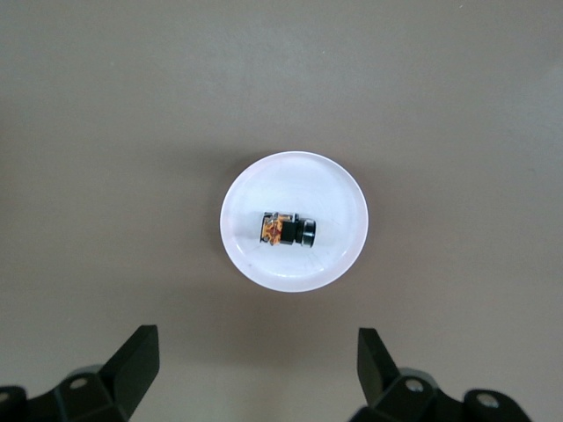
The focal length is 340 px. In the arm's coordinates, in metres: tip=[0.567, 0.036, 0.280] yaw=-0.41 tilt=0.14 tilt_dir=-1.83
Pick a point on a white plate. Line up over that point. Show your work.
White plate: pixel (303, 184)
Spot straight below the gripper: (268, 204)
Gap right in the image ≈ 0.045 m
Gap up in the image ≈ 0.024 m
Image right, in the arm's axes = (cos(yaw), sin(yaw)) = (cos(-0.41), sin(-0.41)) = (0.917, -0.399)
Image up, in the arm's axes = (-sin(yaw), cos(yaw)) = (0.399, 0.917)
Move = gap right * image right + gap up * image up = 0.045 * (0.917, -0.399) + 0.024 * (0.399, 0.917) = (0.051, 0.004) m
New position = tip + move = (0.567, 0.036) + (0.051, 0.004) = (0.618, 0.040) m
Length of the move = sqrt(0.051^2 + 0.004^2) = 0.051 m
Lined up already (within 0.02 m)? 0.051 >= 0.02, so no
